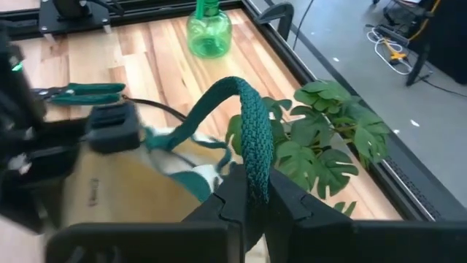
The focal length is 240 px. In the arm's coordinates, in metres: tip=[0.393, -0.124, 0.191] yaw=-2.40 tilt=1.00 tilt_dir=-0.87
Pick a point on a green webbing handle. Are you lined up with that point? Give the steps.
Green webbing handle: pixel (254, 175)
Spot straight below the gripper: (254, 172)
Offset right in the image ~ -0.004 m
Offset up in the image ~ -0.011 m
Image right, in the arm's axes = (cos(yaw), sin(yaw)) = (cos(-2.40), sin(-2.40)) = (-0.737, -0.675)
Image up, in the arm's axes = (-sin(yaw), cos(yaw)) = (0.675, -0.737)
Move = offset right * image right + offset up * image up = -0.004 * (-0.737, -0.675) + (-0.011) * (0.675, -0.737) = (-0.004, 0.011) m
Target = tip + move = (0.393, -0.124) + (-0.004, 0.011) = (0.389, -0.113) m
Distance to move = sqrt((-0.004)**2 + 0.011**2) = 0.012 m
Lined up (within 0.02 m)? 0.012 < 0.02, so yes
